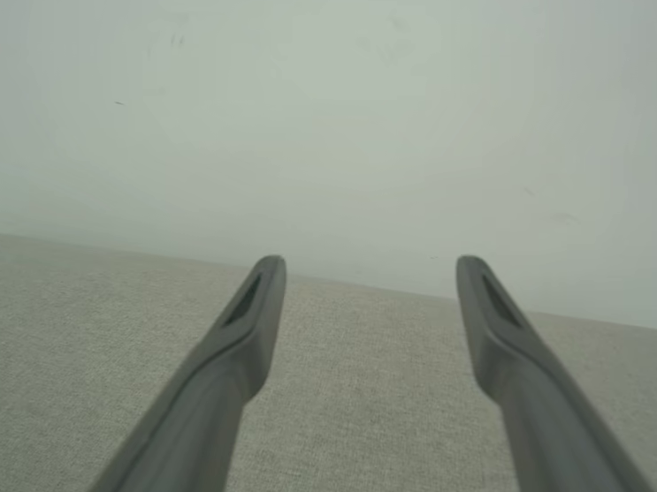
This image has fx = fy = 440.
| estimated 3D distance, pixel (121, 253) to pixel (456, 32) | 49 cm |
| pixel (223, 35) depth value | 58 cm |
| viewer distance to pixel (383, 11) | 52 cm |
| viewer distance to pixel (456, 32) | 51 cm |
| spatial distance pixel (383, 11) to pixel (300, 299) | 37 cm |
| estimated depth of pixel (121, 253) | 55 cm |
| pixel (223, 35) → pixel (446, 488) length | 58 cm |
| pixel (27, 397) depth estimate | 31 cm |
